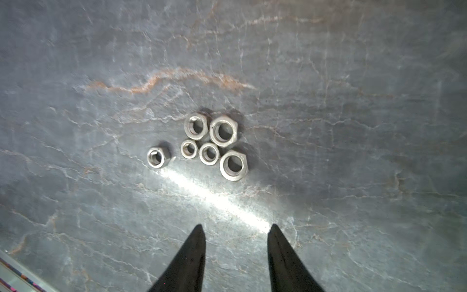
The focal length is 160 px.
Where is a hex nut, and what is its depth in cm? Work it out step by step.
Pixel: (158, 153)
Endpoints: (147, 157), (170, 157)
Span in the image = 170 - 147 = 23 px
Actual span: about 2.3 cm
Distance = focal length * actual span / span in the image = 160 * 2.3 / 23 = 16.0 cm
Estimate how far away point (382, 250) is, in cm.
13.1
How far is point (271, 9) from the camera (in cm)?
13.1
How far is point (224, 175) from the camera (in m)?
0.138
